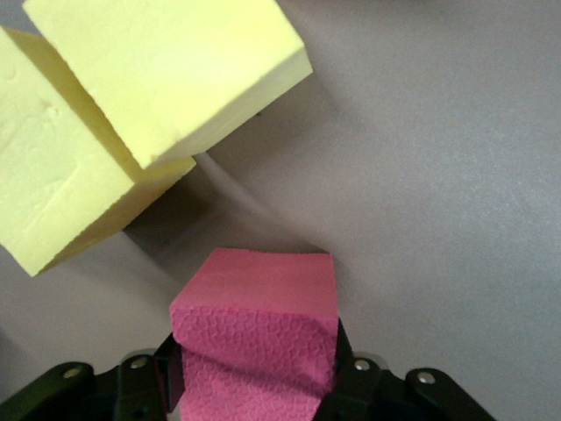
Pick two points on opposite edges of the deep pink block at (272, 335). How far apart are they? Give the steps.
True size ≈ 5.8 cm
Edges: (173, 335), (336, 335)
Size in pixels = 336 − 173 = 163 px
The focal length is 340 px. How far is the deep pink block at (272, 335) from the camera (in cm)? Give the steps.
Depth = focal length × true size ÷ size in pixels = 340 × 5.8 ÷ 163 = 12.1 cm
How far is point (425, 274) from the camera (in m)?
0.170
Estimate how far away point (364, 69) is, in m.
0.148
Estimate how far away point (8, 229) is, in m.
0.122
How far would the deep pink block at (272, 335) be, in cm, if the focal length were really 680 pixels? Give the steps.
Depth = focal length × true size ÷ size in pixels = 680 × 5.8 ÷ 163 = 24.2 cm
